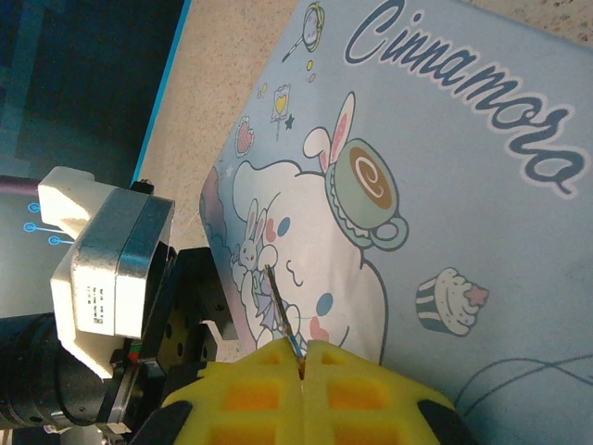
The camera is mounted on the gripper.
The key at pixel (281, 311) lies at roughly 4.8 inches from the camera.
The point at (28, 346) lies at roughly 6.7 inches from the camera.
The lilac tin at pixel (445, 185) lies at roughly 3.3 inches from the camera.
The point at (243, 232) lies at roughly 6.0 inches from the camera.
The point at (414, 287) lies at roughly 3.3 inches from the camera.
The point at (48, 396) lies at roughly 6.5 inches from the camera.
